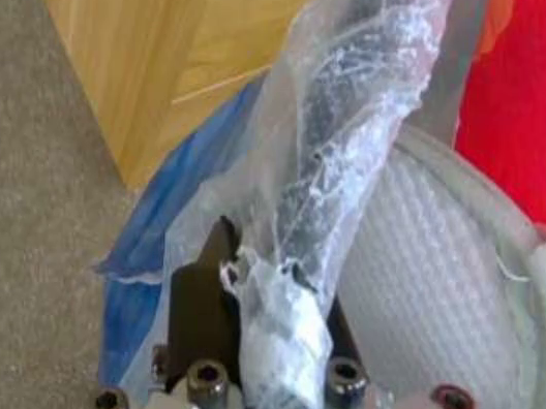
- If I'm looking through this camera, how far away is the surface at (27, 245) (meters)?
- 0.378 meters
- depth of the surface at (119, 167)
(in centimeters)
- 44.3 centimeters
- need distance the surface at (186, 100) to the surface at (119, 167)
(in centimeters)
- 9.2 centimeters
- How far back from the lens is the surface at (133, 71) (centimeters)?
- 39.2 centimeters
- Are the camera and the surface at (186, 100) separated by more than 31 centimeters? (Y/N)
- Y
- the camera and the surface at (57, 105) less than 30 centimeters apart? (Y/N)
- N
